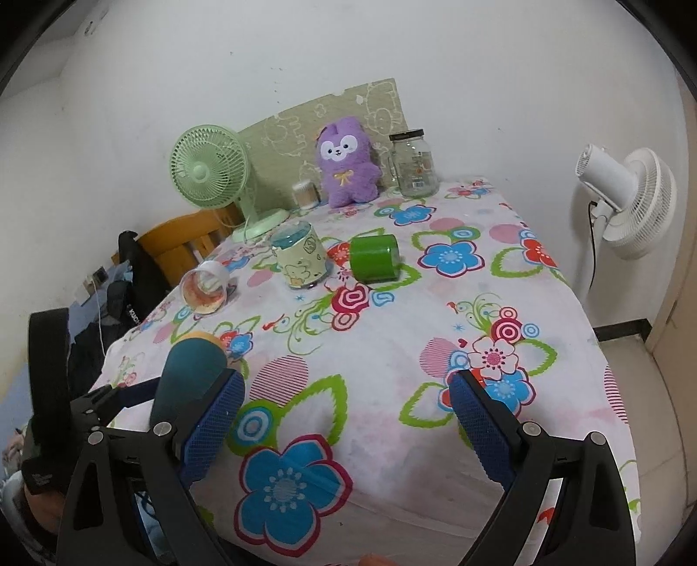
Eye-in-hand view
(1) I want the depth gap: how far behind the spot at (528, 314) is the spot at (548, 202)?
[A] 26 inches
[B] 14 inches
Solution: B
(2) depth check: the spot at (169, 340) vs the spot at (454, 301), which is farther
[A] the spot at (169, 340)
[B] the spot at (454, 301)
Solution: A
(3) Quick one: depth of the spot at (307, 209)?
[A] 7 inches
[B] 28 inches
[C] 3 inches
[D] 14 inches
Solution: B
